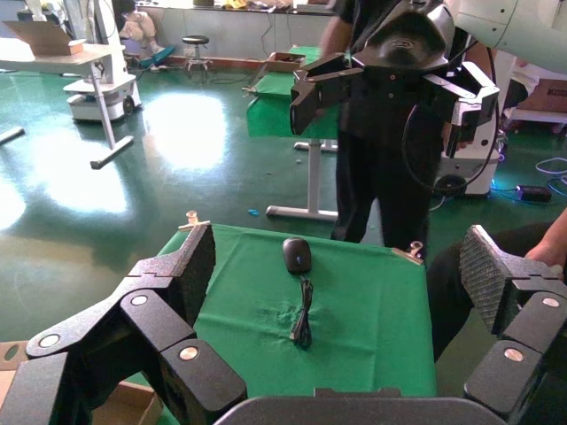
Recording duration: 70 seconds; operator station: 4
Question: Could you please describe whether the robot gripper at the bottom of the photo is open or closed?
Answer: The gripper is open, with its two fingers spread well apart.

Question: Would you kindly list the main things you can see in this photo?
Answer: I can see a computer mouse with its cable, green cloths, tables, cardboard boxes, a stool, robot grippers and people.

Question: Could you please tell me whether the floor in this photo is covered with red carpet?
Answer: No, it isn't.

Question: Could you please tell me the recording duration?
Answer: 70 seconds

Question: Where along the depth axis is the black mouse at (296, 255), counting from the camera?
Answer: Roughly 2.7ft.

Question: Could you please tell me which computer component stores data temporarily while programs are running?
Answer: RAM (random-access memory)

